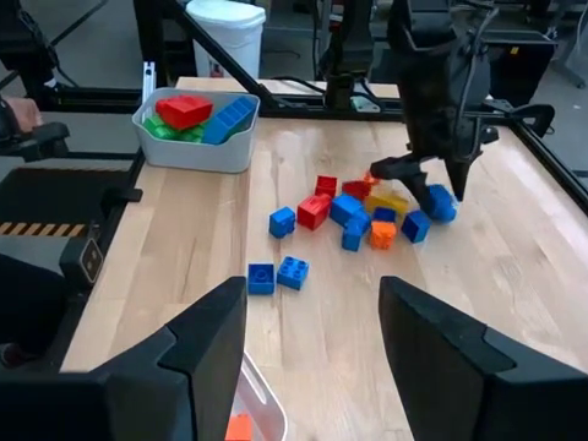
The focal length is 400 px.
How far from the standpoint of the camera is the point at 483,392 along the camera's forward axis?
62 millimetres

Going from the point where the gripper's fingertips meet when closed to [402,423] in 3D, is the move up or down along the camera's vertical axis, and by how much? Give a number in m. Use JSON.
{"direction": "down", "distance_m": 0.175}

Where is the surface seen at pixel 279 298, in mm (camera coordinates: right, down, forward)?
(-18, 95, 484)

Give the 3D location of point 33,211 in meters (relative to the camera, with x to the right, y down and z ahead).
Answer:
(-1.192, -0.042, 1.748)

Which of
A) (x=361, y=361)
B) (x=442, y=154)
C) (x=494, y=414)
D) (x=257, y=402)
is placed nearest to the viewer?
(x=494, y=414)

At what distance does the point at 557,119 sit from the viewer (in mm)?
2769

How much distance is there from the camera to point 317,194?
61.6cm

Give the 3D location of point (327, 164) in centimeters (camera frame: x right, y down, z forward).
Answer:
(5.7, -9.8, 70.3)

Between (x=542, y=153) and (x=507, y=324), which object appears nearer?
(x=507, y=324)

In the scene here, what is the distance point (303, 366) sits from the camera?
41.9 cm

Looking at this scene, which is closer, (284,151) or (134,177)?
(134,177)

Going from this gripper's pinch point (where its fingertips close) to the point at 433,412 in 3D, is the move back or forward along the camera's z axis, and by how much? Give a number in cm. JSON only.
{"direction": "back", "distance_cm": 3.2}

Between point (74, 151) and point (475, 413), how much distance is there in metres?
2.486

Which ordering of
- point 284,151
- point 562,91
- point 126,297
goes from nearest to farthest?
point 126,297 → point 284,151 → point 562,91

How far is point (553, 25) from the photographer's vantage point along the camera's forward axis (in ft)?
11.554

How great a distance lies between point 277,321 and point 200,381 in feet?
1.324

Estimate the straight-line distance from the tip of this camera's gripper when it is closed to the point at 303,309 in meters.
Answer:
0.375

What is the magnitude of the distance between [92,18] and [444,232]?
4252 millimetres

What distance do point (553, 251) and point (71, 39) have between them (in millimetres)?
3870

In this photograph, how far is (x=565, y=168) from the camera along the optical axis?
2.342 feet

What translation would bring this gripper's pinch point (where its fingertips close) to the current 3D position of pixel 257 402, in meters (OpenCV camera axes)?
(-0.036, 0.136, 0.226)

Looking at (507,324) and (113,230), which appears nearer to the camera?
(507,324)

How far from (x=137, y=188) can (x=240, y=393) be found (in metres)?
0.394

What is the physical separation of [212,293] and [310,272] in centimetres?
42.9

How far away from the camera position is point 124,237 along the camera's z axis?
21.24 inches

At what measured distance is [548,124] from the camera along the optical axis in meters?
0.842

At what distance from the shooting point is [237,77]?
74.5 cm
